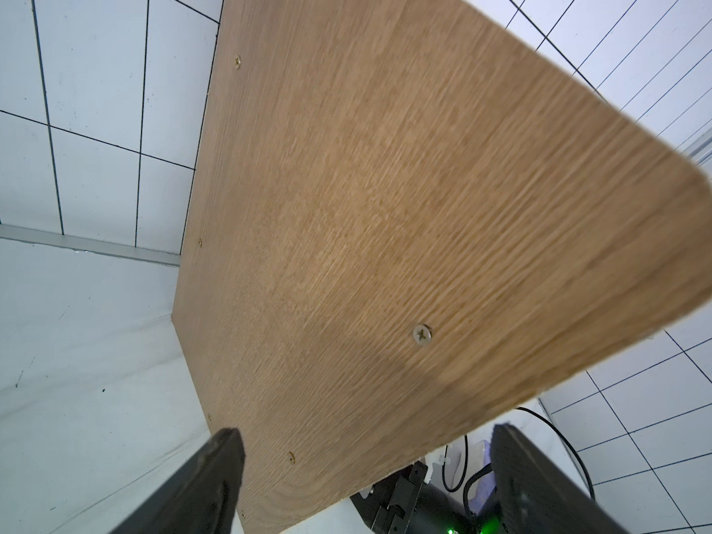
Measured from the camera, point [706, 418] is 51.9 cm away.
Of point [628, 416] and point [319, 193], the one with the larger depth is point [628, 416].
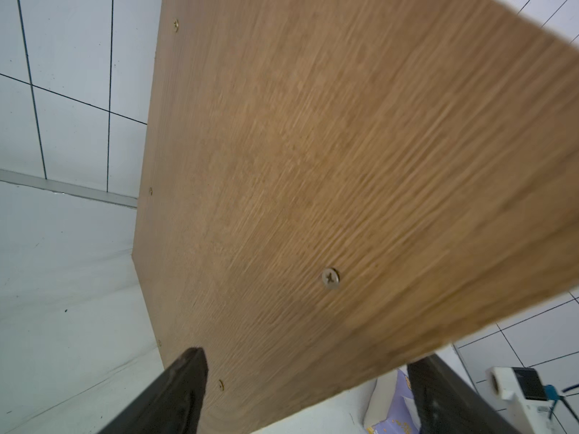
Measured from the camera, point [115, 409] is 26.8 cm away.
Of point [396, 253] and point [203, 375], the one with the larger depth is point [203, 375].
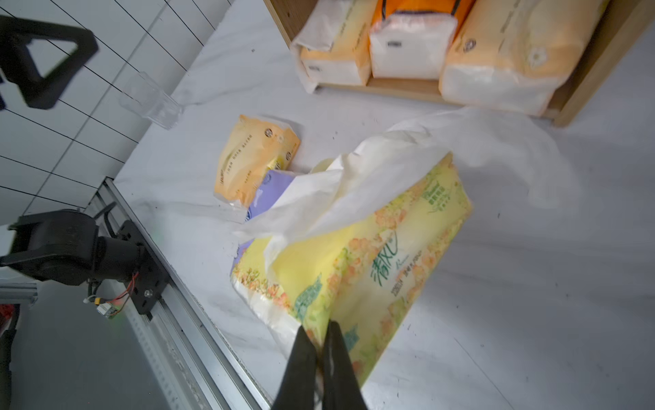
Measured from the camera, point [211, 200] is 40.5 cm away.
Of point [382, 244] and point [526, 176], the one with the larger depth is point [526, 176].
